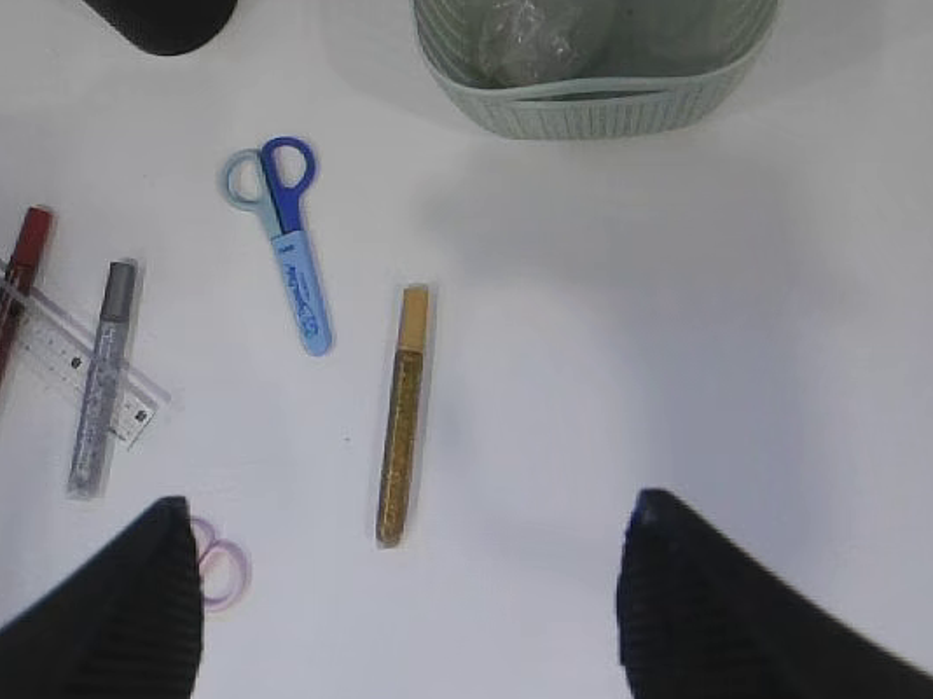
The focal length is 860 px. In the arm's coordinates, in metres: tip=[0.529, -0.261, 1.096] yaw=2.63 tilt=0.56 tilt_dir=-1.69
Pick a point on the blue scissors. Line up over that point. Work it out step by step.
Blue scissors: at (275, 203)
Going straight down, the gripper lands at: (541, 442)
Gap right in the image ≈ -0.143 m
Gap up in the image ≈ 0.131 m
Image right, in the arm's axes = (cos(yaw), sin(yaw)) = (cos(2.63), sin(2.63)) = (-0.872, 0.490)
Image up, in the arm's axes = (-sin(yaw), cos(yaw)) = (-0.490, -0.872)
Move = gap right * image right + gap up * image up = -0.143 * (-0.872, 0.490) + 0.131 * (-0.490, -0.872) = (0.061, -0.184) m
Goal = tip + move = (0.529, -0.261) + (0.061, -0.184) = (0.590, -0.445) m
Length of the move = sqrt(0.061^2 + (-0.184)^2) = 0.194 m
Already lined up (within 0.02 m)? 0.194 >= 0.02, so no
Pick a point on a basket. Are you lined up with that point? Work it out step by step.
Basket: at (640, 89)
Going straight down, the gripper lands at: (541, 442)
Gap right in the image ≈ 0.048 m
Gap up in the image ≈ 0.146 m
Image right, in the arm's axes = (cos(yaw), sin(yaw)) = (cos(2.63), sin(2.63)) = (-0.872, 0.490)
Image up, in the arm's axes = (-sin(yaw), cos(yaw)) = (-0.490, -0.872)
Move = gap right * image right + gap up * image up = 0.048 * (-0.872, 0.490) + 0.146 * (-0.490, -0.872) = (-0.113, -0.104) m
Goal = tip + move = (0.529, -0.261) + (-0.113, -0.104) = (0.416, -0.365) m
Length of the move = sqrt((-0.113)^2 + (-0.104)^2) = 0.154 m
Lined up (within 0.02 m)? 0.154 >= 0.02, so no
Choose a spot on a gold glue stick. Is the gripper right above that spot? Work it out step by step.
Gold glue stick: at (414, 301)
Going straight down, the gripper lands at: (541, 442)
Gap right in the image ≈ -0.063 m
Gap up in the image ≈ 0.073 m
Image right, in the arm's axes = (cos(yaw), sin(yaw)) = (cos(2.63), sin(2.63)) = (-0.872, 0.490)
Image up, in the arm's axes = (-sin(yaw), cos(yaw)) = (-0.490, -0.872)
Move = gap right * image right + gap up * image up = -0.063 * (-0.872, 0.490) + 0.073 * (-0.490, -0.872) = (0.019, -0.095) m
Goal = tip + move = (0.529, -0.261) + (0.019, -0.095) = (0.548, -0.356) m
Length of the move = sqrt(0.019^2 + (-0.095)^2) = 0.097 m
Lined up (within 0.02 m)? 0.097 >= 0.02, so no
